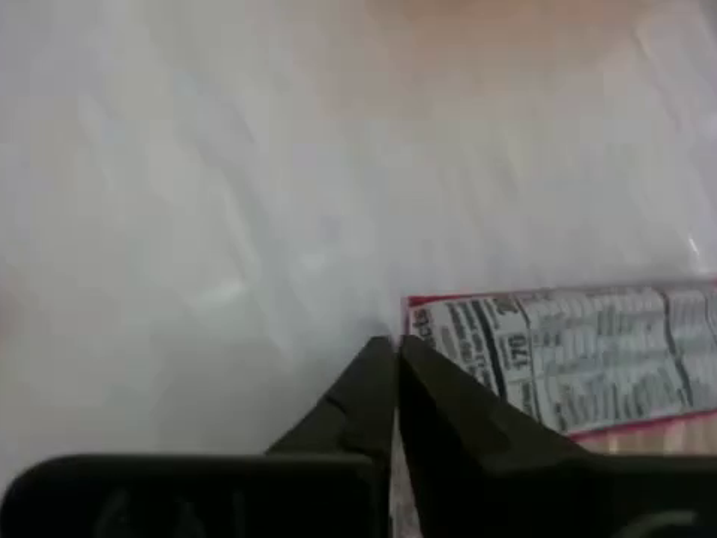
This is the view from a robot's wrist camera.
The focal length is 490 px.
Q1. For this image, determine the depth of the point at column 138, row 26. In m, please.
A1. 0.139 metres.

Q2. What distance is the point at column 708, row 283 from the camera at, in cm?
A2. 16.4 centimetres.

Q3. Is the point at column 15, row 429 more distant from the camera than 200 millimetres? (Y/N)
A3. N.

